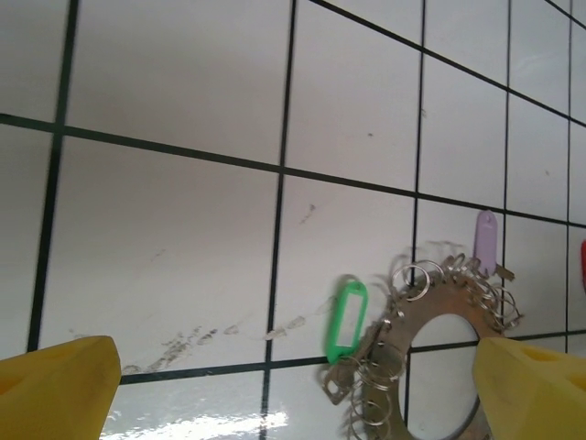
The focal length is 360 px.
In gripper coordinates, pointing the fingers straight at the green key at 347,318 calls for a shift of 3.0 cm right and 6.8 cm down.
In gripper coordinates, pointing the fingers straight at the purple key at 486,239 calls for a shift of 14.4 cm right and 5.9 cm down.
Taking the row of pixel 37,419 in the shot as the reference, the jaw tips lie above it.
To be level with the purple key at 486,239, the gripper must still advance 16.8 cm.
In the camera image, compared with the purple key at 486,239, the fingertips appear lower.
